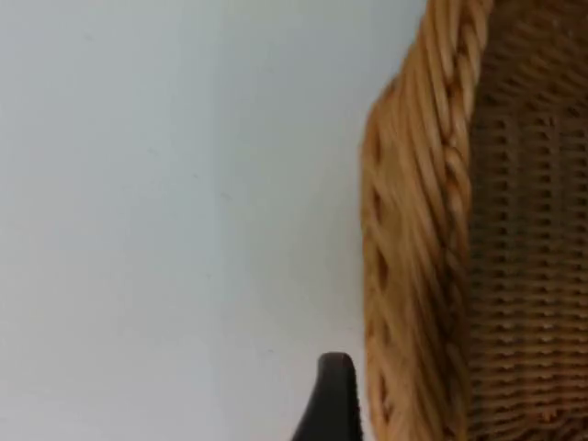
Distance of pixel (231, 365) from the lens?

approx. 8.0 inches

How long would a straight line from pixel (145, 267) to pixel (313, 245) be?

approx. 2.4 inches

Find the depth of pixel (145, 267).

approx. 7.4 inches

